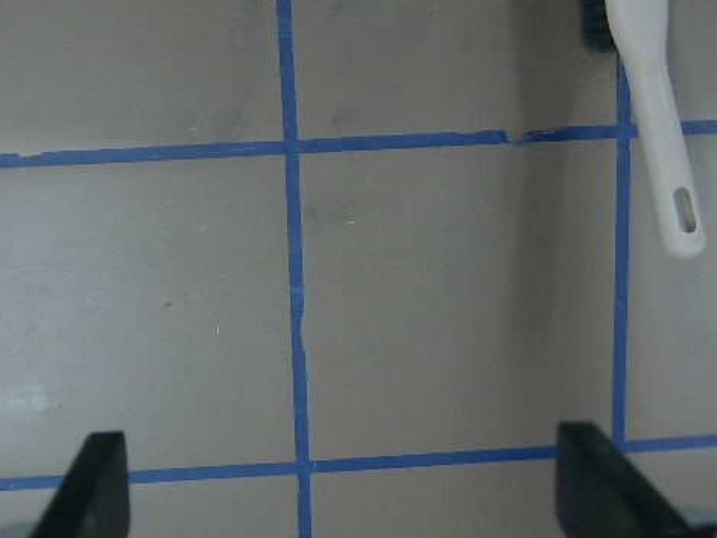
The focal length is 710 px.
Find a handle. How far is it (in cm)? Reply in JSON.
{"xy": [661, 129], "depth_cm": 43.1}
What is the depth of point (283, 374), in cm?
51.5
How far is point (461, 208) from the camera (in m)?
0.505
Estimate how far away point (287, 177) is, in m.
0.499
